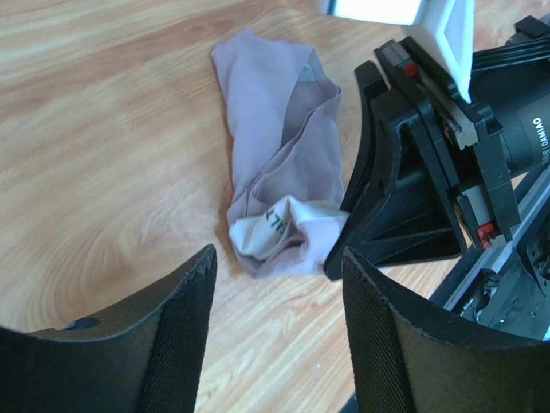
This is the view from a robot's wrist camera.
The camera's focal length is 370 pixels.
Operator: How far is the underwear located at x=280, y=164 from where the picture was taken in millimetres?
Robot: 246 mm.
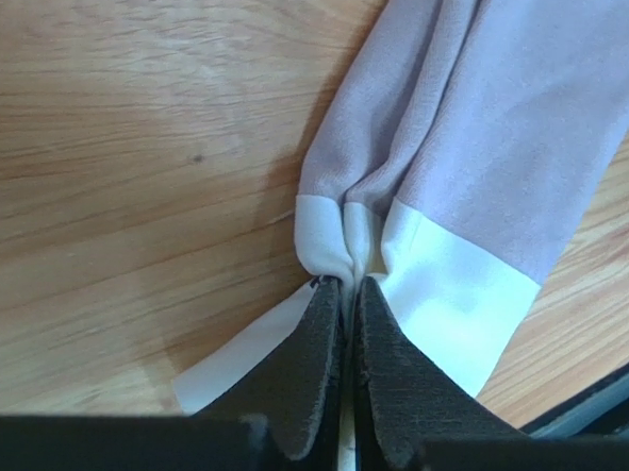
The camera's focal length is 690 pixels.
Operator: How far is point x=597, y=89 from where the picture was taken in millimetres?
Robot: 167 mm.
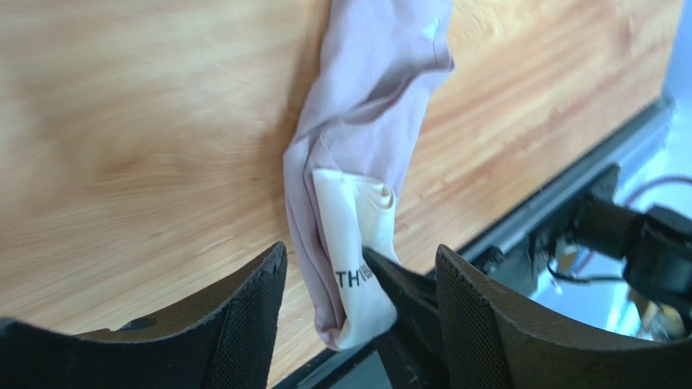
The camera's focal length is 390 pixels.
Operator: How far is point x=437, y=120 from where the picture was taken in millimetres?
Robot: 264 mm.
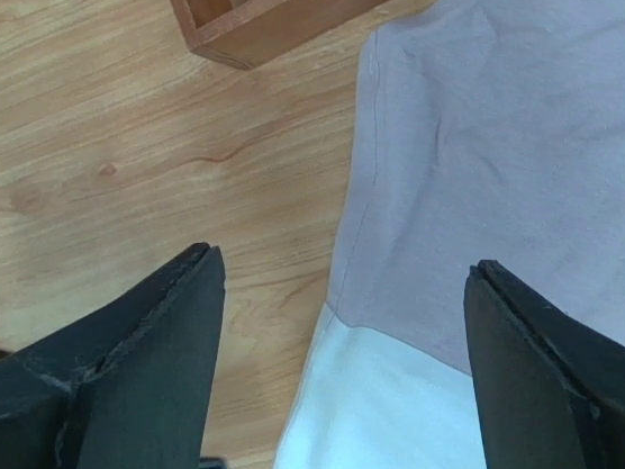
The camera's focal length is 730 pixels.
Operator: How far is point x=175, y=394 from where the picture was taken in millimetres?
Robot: 117 mm.
